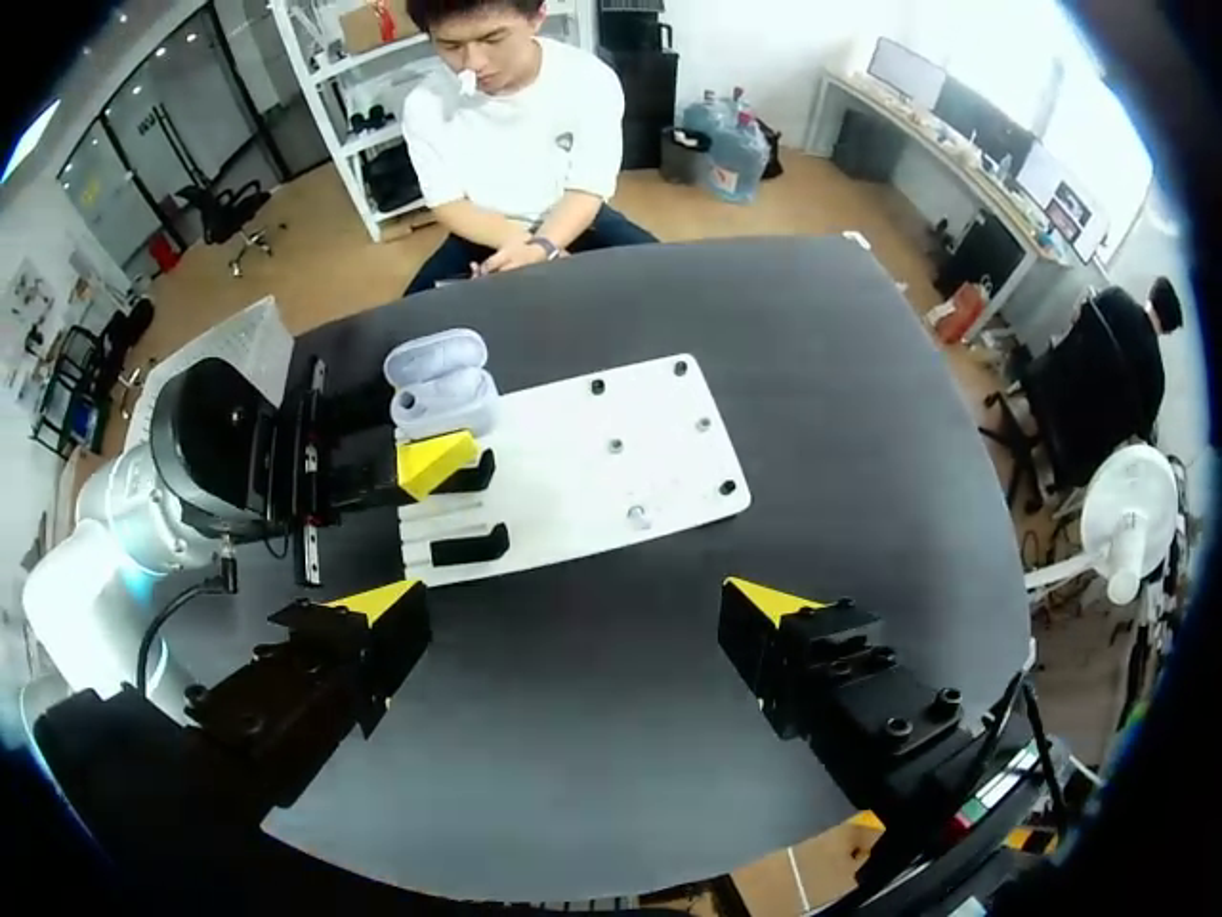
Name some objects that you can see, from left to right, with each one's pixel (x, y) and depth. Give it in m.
1. white plastic board: [254, 341], 0.338 m
2. white plastic board: [615, 459], 0.341 m
3. blue water jug: [705, 117], 1.454 m
4. blue water jug: [739, 155], 1.418 m

